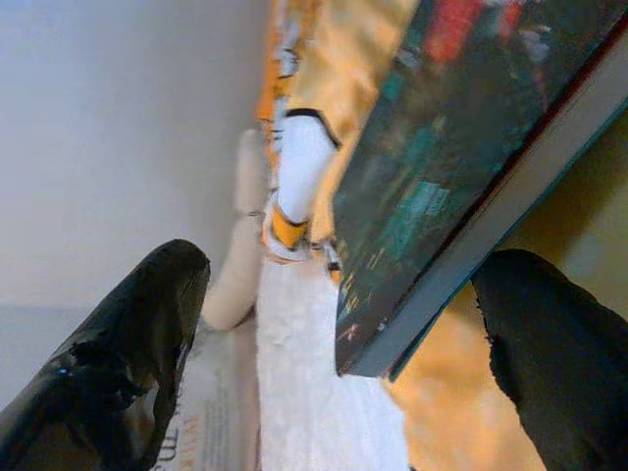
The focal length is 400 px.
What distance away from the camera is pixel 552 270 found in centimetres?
8.1

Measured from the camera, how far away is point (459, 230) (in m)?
0.087

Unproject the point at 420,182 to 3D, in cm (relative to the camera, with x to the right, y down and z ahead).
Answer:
(3.5, -1.6, 12.9)

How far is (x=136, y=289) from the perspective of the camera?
7.3 cm

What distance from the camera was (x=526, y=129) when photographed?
79 millimetres

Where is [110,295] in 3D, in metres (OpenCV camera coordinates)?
(-0.038, 0.012, 0.074)

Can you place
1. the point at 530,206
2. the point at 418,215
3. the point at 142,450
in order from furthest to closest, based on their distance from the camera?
the point at 418,215
the point at 530,206
the point at 142,450

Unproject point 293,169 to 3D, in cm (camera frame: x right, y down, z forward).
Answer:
(-1.7, -5.3, 34.6)

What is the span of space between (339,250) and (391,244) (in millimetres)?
81

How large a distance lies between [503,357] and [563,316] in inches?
0.67

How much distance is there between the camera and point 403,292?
103 mm

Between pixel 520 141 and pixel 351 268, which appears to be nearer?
pixel 520 141

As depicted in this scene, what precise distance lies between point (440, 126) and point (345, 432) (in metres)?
0.296

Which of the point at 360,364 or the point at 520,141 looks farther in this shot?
the point at 360,364

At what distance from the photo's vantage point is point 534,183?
8.2 cm

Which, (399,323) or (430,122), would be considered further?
(430,122)

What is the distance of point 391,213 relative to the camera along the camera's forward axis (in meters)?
0.146

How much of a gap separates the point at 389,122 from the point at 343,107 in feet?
0.266

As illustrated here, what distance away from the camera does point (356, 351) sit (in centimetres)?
12.7

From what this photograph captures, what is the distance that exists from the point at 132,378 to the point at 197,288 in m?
0.033

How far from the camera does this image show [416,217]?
0.114m

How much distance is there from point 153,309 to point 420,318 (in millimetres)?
65

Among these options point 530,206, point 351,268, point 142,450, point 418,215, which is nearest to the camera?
point 142,450
